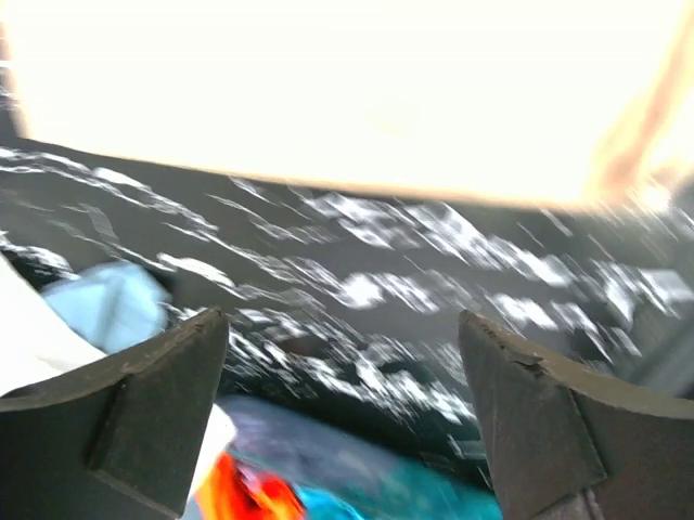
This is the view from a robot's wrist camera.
Facing the lens head-on, would the tan cloth located at <510, 102> be off to your left or right?

Left

If something struck the tan cloth located at <510, 102> on its left as seen in the photo, would the tan cloth located at <510, 102> move toward the middle or the edge of the frame?

The edge

